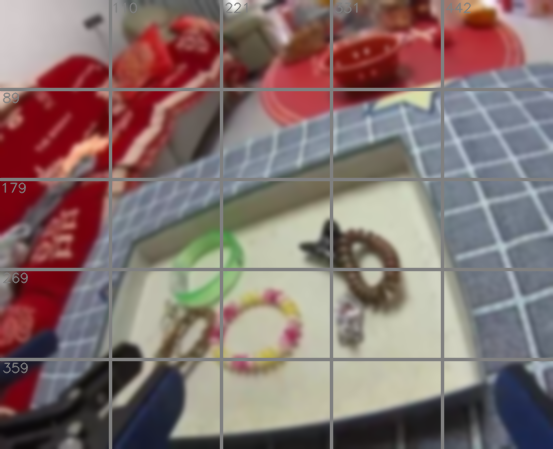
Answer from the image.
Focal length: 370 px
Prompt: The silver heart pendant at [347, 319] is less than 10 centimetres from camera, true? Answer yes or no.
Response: no

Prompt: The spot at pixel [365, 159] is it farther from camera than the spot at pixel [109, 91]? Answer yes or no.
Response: no

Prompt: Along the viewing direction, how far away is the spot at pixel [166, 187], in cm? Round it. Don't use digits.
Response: fifty-two centimetres

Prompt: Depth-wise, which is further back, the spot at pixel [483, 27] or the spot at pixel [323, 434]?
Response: the spot at pixel [483, 27]

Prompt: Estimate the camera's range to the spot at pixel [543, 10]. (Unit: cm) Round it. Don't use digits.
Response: one hundred fifty-seven centimetres

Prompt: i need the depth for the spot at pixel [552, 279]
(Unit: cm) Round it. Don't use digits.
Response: seventeen centimetres

